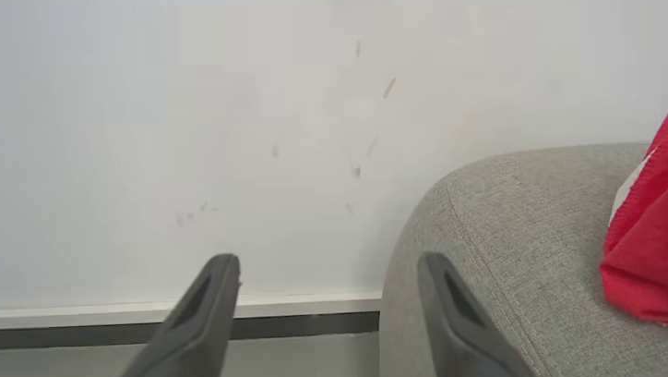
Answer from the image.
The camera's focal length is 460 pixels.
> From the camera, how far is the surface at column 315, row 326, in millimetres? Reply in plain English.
Close to 585 mm.
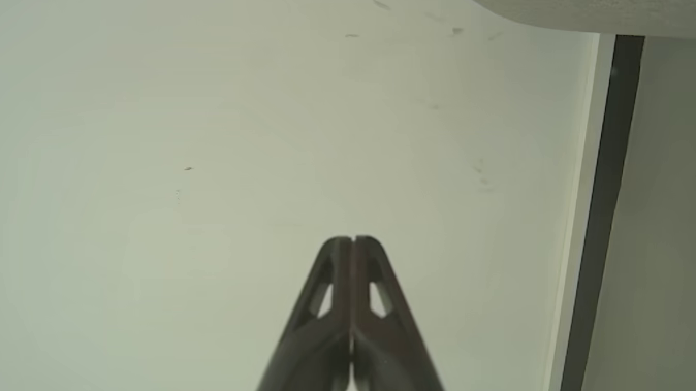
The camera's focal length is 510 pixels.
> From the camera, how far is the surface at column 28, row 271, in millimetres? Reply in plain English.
Close to 653 mm.
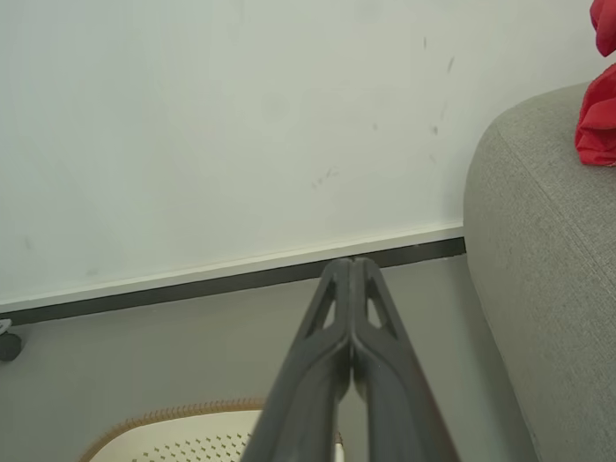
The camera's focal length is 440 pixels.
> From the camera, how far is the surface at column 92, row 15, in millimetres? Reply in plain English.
Close to 613 mm.
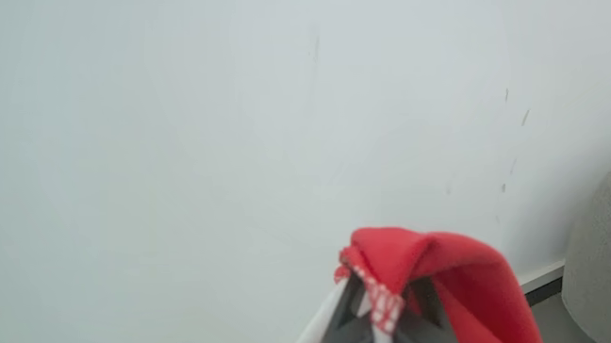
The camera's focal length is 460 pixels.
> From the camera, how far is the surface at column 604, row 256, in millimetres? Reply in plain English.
Close to 462 mm.
